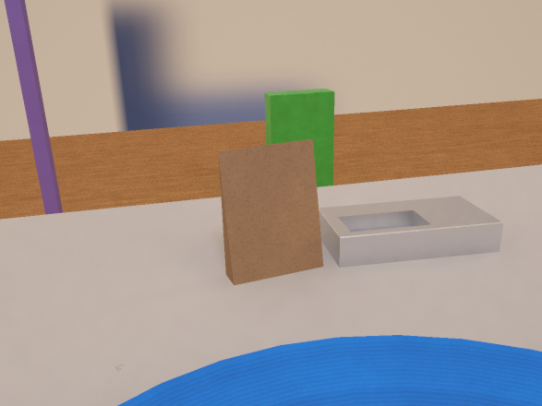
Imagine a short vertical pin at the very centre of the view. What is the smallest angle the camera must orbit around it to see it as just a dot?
Approximately 70 deg
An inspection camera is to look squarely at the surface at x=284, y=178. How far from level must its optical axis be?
Approximately 11 deg
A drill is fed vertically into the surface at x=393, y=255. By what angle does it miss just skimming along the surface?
Approximately 0 deg
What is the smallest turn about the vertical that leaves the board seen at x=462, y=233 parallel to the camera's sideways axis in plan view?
Approximately 10 deg
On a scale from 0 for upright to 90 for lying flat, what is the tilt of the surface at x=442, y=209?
Approximately 90 deg
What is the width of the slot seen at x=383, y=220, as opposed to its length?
Approximately 0.02 m
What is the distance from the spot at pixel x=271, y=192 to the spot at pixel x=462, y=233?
Approximately 0.10 m
